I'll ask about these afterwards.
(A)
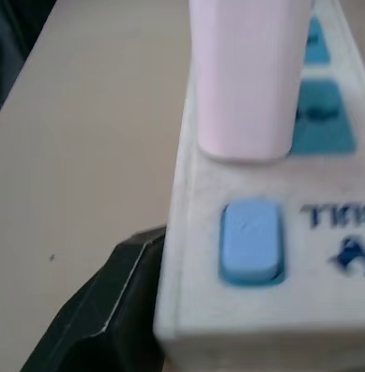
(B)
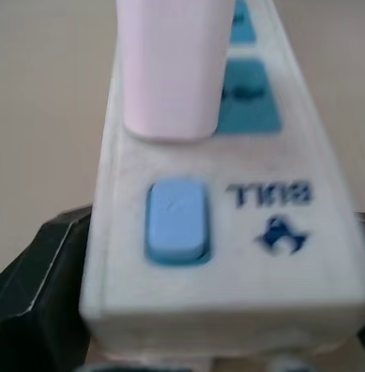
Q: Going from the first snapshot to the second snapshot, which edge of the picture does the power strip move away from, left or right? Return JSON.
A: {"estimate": "right"}
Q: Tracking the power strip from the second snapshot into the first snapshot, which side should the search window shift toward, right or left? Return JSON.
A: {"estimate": "right"}
